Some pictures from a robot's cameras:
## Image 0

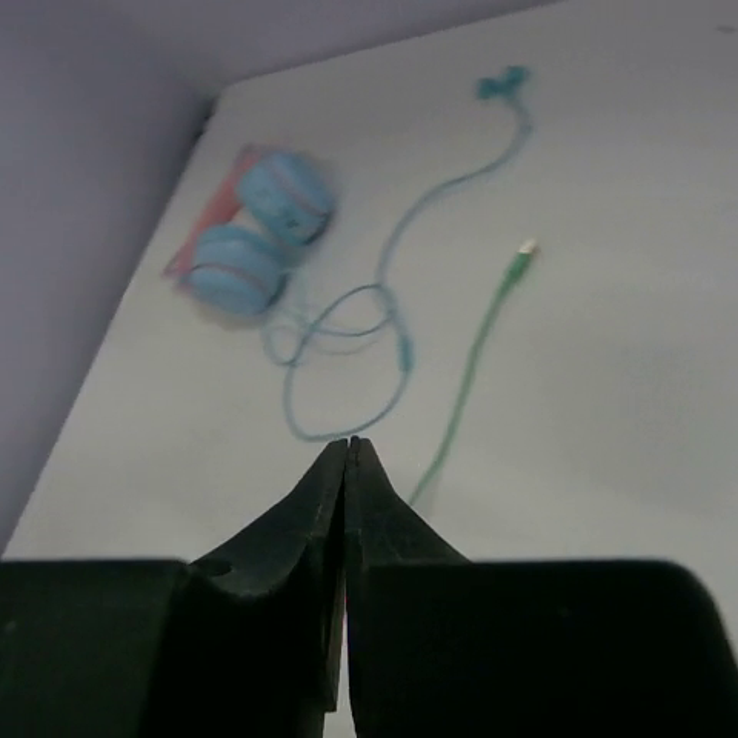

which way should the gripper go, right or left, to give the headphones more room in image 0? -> right
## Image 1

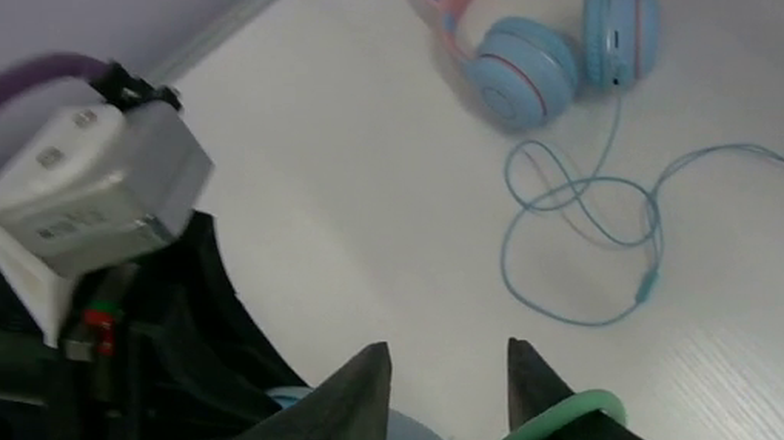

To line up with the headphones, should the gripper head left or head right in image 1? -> right
